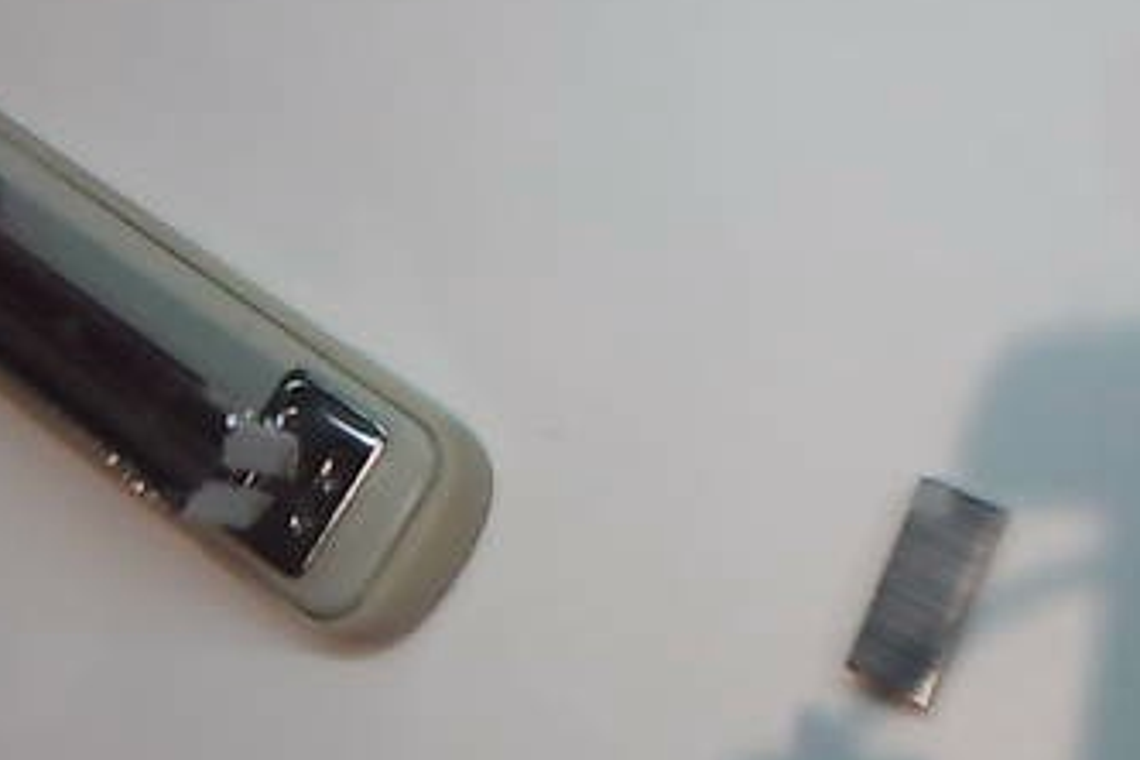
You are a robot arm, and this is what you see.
Q1. How much length does the staples @ (x=922, y=597) have? I need it in cm. No need to be exact. Don't use digits.
A1. three centimetres

Q2. Report the depth value at the staples @ (x=922, y=597). I need it in cm. No need to be exact. Don't use digits.
A2. twenty-two centimetres

Q3. Quick one: depth of the silver rail @ (x=29, y=316)? I need it in cm. No need to be exact. Don't use digits.
A3. twenty-three centimetres

